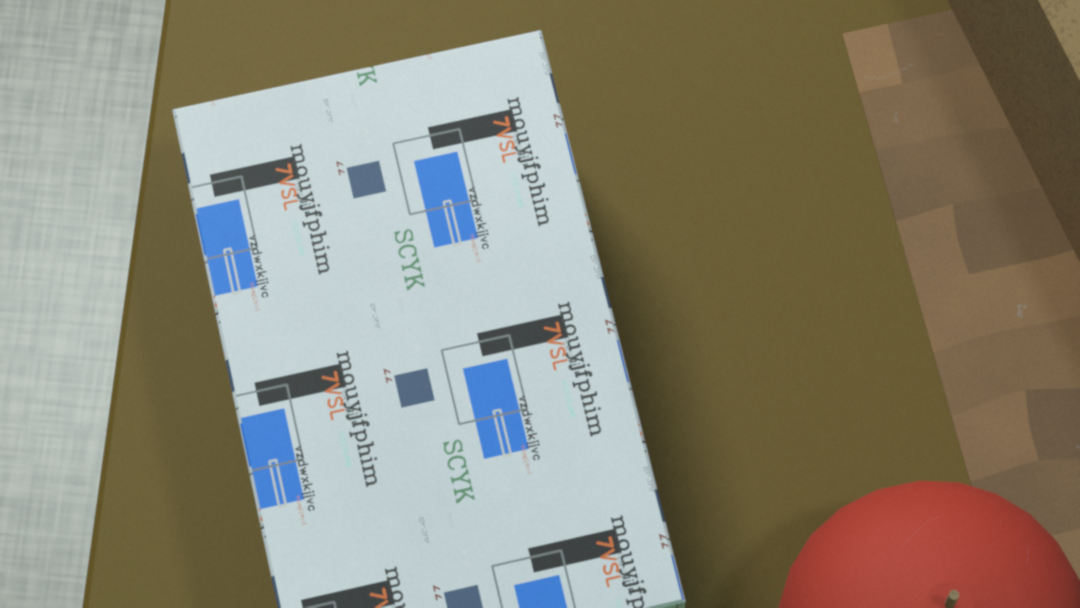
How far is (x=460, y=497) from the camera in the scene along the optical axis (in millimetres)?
831

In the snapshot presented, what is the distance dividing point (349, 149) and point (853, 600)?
177mm

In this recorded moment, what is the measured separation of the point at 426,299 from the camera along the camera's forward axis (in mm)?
848

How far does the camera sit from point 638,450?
0.83 meters

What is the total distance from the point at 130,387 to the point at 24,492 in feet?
3.26

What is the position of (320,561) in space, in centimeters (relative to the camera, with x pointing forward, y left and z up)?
(82.6, 5.5, -6.5)

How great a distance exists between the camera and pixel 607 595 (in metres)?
0.82

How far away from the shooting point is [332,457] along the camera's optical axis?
834 mm

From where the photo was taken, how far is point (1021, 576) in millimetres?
819

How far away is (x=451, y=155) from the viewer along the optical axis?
2.822 ft

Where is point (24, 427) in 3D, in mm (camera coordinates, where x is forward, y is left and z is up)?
(1894, 299, -72)

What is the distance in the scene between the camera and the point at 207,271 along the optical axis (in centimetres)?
85.1

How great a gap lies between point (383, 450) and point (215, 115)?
10.3 cm

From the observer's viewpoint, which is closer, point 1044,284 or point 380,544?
point 380,544

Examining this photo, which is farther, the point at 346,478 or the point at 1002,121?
the point at 1002,121

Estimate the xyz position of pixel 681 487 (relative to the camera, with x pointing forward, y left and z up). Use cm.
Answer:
(90.1, -3.9, -5.1)

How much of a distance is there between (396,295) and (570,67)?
122 mm

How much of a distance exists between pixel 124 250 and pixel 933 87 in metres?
1.05

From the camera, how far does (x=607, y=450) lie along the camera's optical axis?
0.83 m

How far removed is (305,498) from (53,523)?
1071mm

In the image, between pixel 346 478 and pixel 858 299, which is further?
pixel 858 299
